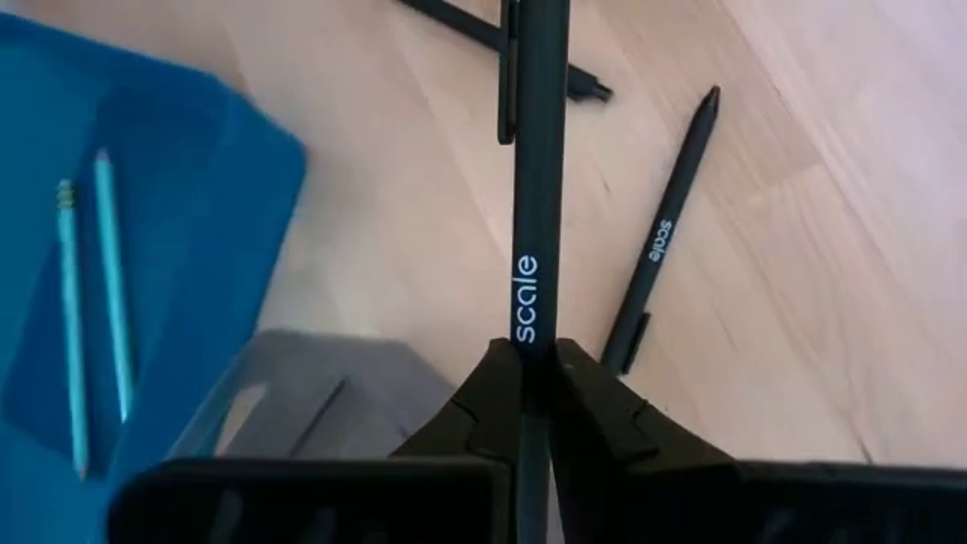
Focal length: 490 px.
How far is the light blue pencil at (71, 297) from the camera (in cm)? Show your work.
Physical size ~ 18.5 cm
Endpoints: (64, 180), (82, 479)
Apparent size = sqrt((82 - 64)**2 + (479 - 180)**2) = 300 px
Depth = focal length * physical size / apparent size = 490 * 18.5 / 300 = 30.2 cm
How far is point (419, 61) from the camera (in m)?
0.257
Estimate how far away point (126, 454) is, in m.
0.217
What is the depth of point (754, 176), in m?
0.212
